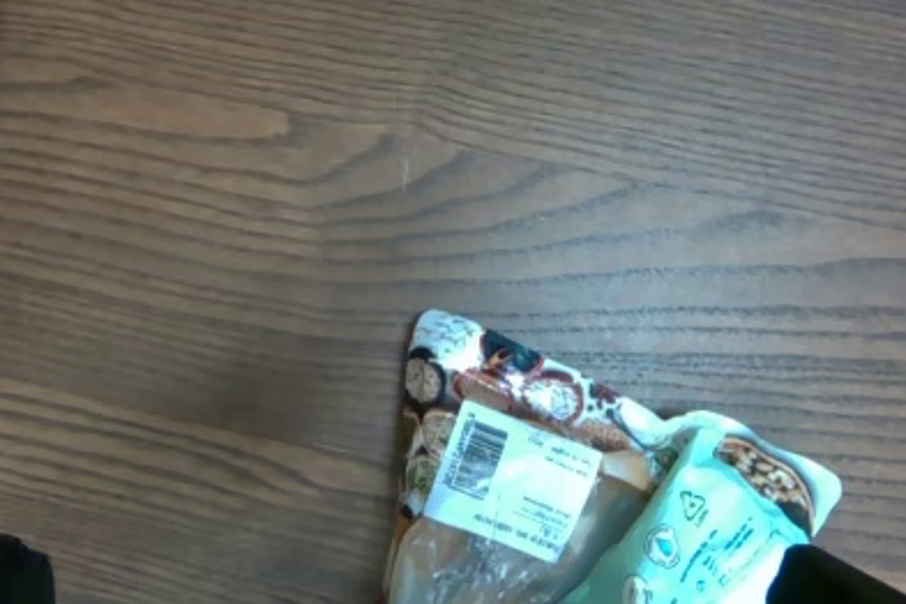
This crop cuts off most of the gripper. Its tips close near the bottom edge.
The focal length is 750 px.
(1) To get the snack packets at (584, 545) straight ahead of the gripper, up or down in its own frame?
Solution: down
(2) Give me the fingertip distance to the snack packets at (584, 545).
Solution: 16.4 cm
